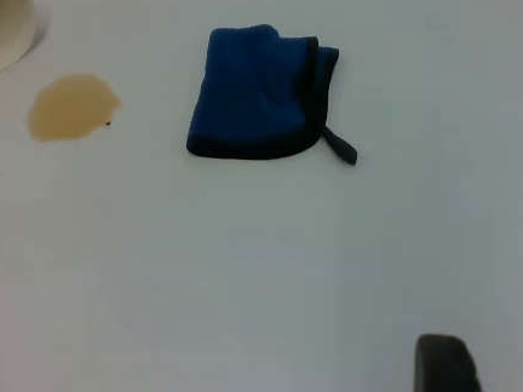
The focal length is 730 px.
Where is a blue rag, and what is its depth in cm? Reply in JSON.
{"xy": [260, 109], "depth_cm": 58.0}
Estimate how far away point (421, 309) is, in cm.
49.7
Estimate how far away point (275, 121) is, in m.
0.575
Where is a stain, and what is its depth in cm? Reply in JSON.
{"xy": [78, 103], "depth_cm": 60.3}
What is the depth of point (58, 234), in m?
0.540
